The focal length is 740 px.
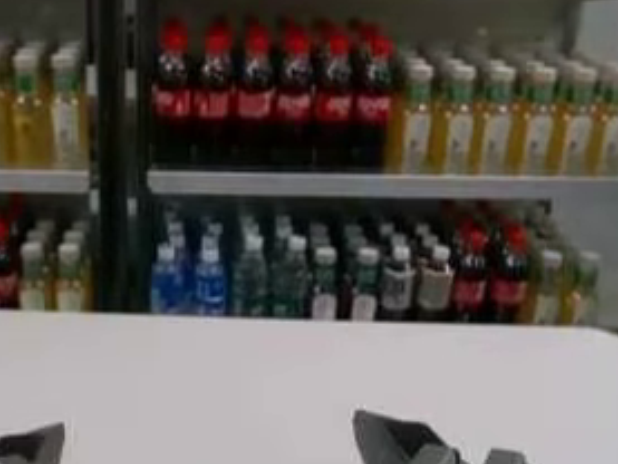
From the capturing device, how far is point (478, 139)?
1.394m

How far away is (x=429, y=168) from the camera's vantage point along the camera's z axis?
4.601ft

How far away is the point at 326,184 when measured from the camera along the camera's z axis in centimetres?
135.1

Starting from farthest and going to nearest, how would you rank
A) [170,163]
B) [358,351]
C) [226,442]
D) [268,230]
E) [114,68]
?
[268,230] → [170,163] → [114,68] → [358,351] → [226,442]

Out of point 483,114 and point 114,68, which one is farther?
point 483,114

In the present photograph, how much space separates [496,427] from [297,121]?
89.1 cm

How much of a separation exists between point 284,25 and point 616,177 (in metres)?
0.671

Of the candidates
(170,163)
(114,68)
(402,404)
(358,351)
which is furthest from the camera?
(170,163)

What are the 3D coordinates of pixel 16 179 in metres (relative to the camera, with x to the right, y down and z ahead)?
(-0.520, -0.095, 1.262)

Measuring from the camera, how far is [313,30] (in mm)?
1484

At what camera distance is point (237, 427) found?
48.8cm

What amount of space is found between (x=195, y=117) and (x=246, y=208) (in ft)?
0.971

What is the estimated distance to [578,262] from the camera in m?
1.480

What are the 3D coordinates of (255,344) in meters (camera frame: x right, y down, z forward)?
(-0.045, 0.091, 0.595)

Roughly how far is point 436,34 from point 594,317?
665 millimetres

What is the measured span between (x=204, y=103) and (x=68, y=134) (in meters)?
0.247

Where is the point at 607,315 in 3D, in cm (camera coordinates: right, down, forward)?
(61.8, 17.9, 165.5)

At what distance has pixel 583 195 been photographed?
1.422 meters

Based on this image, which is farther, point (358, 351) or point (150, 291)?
point (150, 291)

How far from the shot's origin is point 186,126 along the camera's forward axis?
1.313 m

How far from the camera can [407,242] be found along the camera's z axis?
4.901 feet

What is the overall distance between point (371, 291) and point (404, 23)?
23.24 inches

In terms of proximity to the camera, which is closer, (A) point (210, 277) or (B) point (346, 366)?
(B) point (346, 366)
